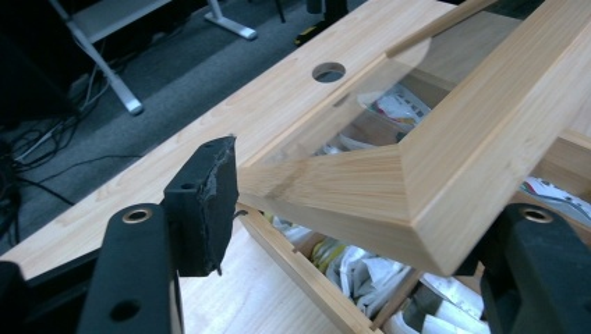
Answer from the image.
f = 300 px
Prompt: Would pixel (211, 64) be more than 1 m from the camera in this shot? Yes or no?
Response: yes

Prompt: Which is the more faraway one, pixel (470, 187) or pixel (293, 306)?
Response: pixel (293, 306)

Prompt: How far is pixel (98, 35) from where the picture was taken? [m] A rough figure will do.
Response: ~1.6 m

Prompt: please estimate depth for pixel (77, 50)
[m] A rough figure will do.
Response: ~1.7 m

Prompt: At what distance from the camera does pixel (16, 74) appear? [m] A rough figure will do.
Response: ~1.2 m

